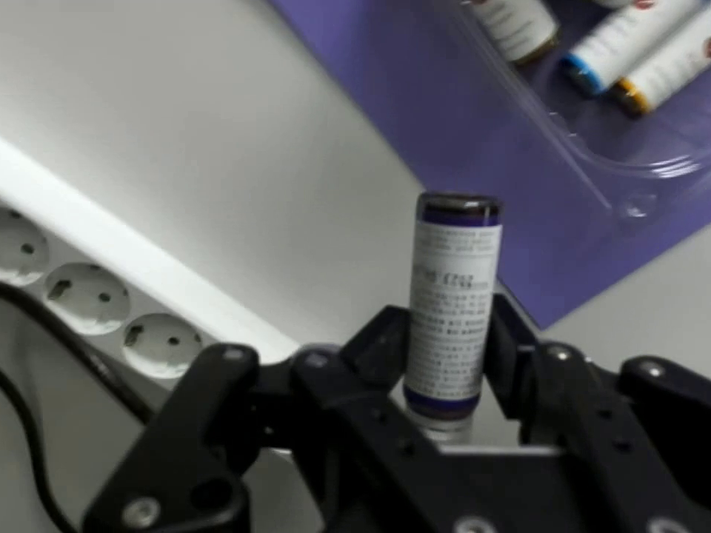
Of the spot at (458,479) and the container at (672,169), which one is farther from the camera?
the container at (672,169)

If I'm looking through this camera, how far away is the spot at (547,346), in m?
0.132 meters

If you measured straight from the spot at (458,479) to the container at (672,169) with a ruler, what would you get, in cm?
27.4 centimeters

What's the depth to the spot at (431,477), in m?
0.079 meters

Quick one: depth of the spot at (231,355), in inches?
4.8 inches

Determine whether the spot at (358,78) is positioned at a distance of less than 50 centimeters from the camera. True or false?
true

